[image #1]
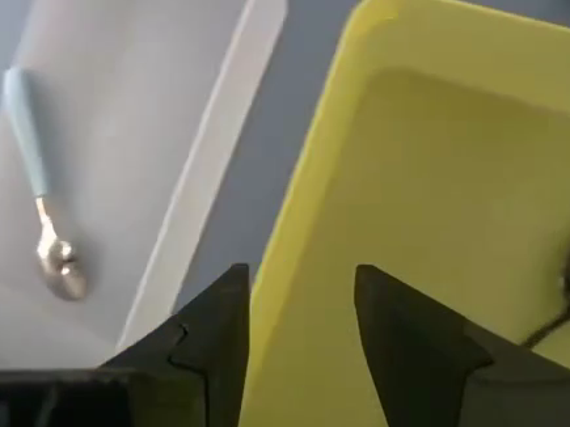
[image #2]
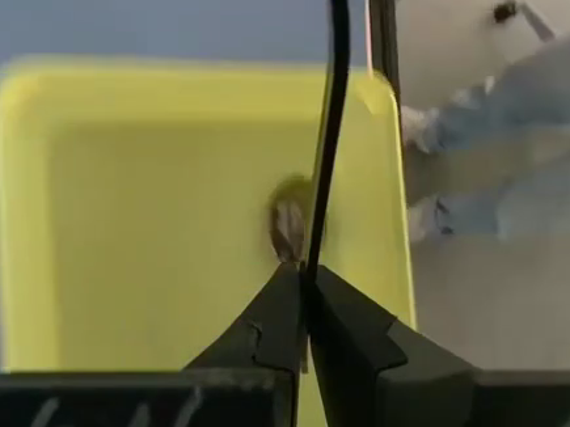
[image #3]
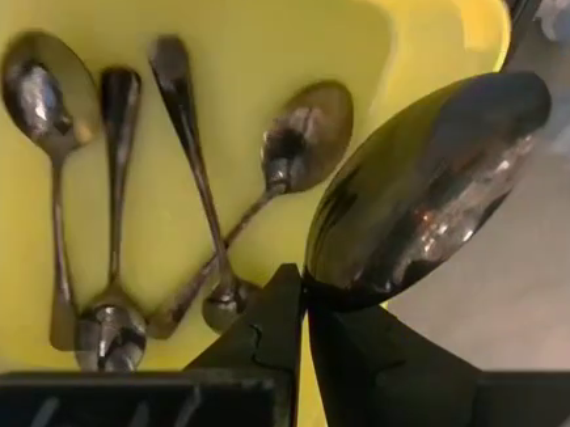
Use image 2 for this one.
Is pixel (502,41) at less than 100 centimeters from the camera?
no
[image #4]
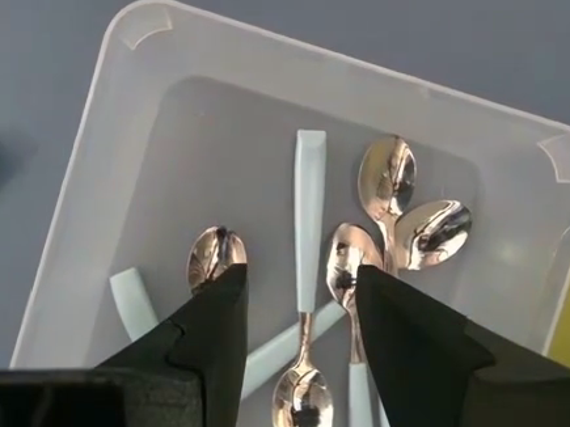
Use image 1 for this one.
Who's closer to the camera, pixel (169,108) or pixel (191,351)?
pixel (191,351)
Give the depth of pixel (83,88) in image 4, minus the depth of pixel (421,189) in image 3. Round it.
14 centimeters
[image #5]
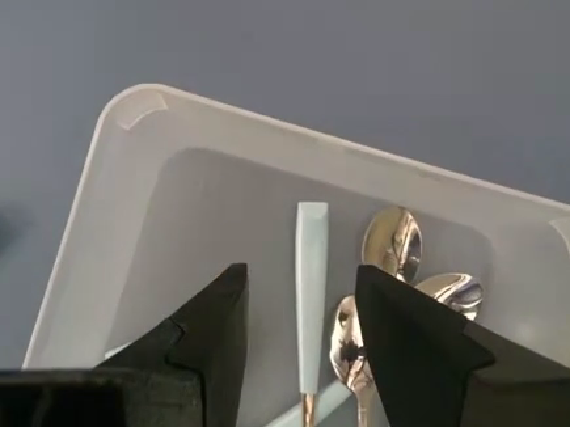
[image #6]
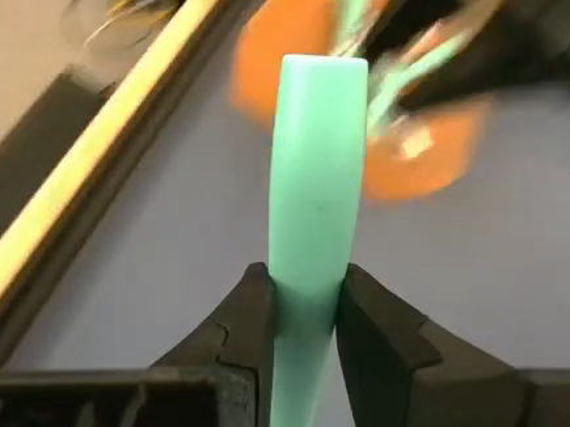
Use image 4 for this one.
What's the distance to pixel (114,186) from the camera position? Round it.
21 centimeters
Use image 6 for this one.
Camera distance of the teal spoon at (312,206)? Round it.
9 centimeters
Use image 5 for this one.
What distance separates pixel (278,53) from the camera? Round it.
21 centimeters
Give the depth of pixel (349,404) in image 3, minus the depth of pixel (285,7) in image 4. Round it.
-14 centimeters
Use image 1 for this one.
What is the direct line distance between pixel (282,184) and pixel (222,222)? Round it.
4 centimeters
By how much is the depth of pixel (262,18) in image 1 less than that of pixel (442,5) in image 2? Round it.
109 centimeters
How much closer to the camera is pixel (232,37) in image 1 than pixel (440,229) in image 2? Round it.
90 centimeters
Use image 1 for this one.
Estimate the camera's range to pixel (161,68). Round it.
26 centimeters
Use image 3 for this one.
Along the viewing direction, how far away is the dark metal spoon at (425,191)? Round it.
7 centimeters
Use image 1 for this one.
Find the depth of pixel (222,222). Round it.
25 centimeters
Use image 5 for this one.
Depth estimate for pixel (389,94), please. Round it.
21 centimeters
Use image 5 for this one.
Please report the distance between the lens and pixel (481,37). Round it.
22 centimeters
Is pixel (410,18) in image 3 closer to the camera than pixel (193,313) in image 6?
yes
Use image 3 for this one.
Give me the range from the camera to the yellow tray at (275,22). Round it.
18 centimeters
